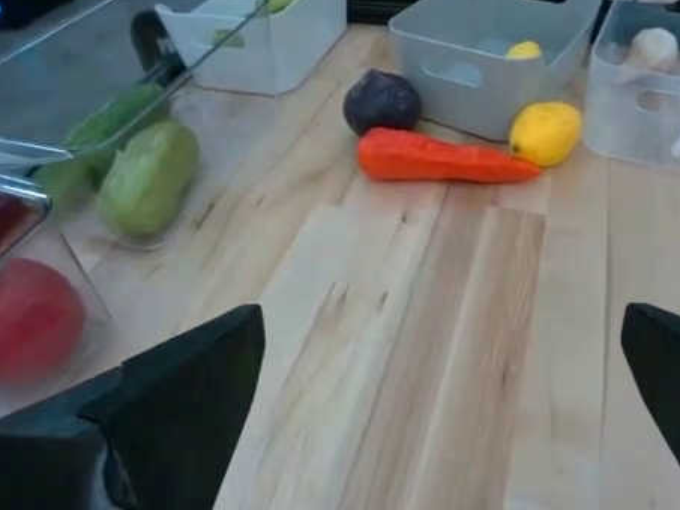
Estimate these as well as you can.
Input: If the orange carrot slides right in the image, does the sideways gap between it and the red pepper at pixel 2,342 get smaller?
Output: no
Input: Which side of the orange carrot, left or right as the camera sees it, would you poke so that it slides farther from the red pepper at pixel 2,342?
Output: left
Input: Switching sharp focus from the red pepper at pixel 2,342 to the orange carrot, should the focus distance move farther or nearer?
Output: farther
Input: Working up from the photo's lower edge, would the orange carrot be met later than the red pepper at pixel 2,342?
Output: yes
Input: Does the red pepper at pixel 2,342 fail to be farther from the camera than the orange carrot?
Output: yes
